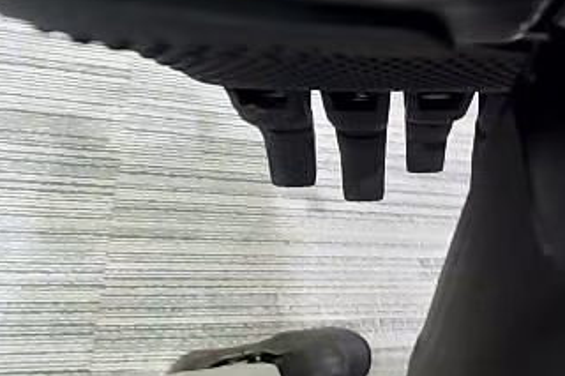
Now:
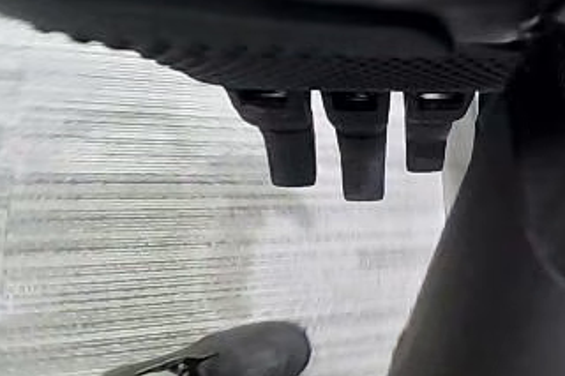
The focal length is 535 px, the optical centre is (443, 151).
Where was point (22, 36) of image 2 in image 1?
hidden
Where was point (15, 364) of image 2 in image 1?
[105, 338]
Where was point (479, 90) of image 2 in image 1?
on the gripper
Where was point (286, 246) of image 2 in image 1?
[357, 251]
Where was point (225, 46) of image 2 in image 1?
on the gripper
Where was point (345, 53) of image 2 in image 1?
on the gripper
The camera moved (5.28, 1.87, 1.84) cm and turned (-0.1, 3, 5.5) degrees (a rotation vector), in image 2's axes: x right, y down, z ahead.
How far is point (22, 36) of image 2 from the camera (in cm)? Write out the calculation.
Match in image 1: hidden, so can't triangulate
Estimated depth: about 52.5 cm
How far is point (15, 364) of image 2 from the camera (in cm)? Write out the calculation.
Match in image 1: (105, 338)
Lens distortion: small
With the camera's turn undone = (105, 338) rotated by (0.1, -3, -5.5) degrees = (85, 377)
Shift in x = 85 - 15 = 70 px
Pixels from centre = 85 - 443 = -358 px
Depth = (focal length * move right - pixels from centre * move ahead) / shift = (535 * 5.28 - (-358) * 1.84) / 70 = (2824.8 - (-658.72)) / 70 = 3483.52 / 70 = 49.8 cm
